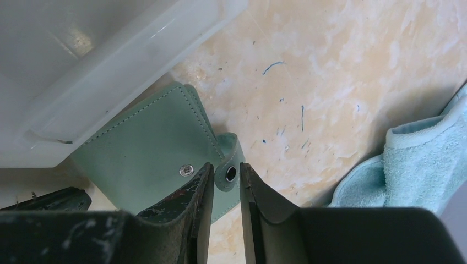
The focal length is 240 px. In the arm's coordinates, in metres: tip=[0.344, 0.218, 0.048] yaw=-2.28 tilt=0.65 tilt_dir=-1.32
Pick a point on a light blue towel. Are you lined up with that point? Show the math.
Light blue towel: at (414, 176)
Where the gripper would land if it went straight down: (226, 165)
Error right in the picture ≈ 0.208 m
Error up in the picture ≈ -0.053 m
Picture right, in the arm's axes = (cos(yaw), sin(yaw)) = (cos(-2.28), sin(-2.28)) = (-0.651, -0.759)
Picture up, in the arm's axes = (-sin(yaw), cos(yaw)) = (0.759, -0.651)
Move = error right * picture right + error up * picture up = 0.208 * (-0.651, -0.759) + (-0.053) * (0.759, -0.651) = (-0.176, -0.123) m
Target = tip + move = (0.344, 0.218) + (-0.176, -0.123) = (0.168, 0.095) m
Distance to move = sqrt((-0.176)^2 + (-0.123)^2) = 0.215 m
Lined up (within 0.02 m)? 0.215 >= 0.02, so no
